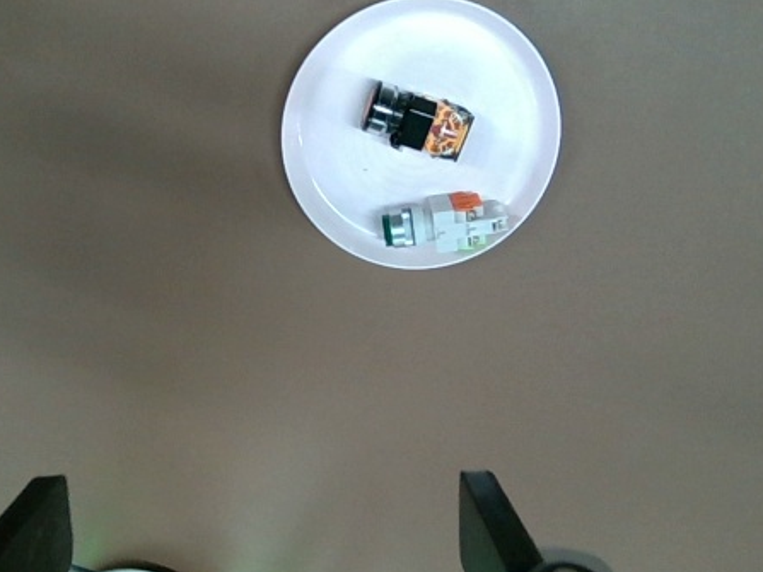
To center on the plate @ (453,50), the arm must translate right.
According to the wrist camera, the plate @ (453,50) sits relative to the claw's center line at 0.154 m up.
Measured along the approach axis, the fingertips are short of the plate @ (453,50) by 0.283 m.
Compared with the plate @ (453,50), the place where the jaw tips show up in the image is lower.
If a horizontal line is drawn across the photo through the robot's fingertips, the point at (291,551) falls below it.
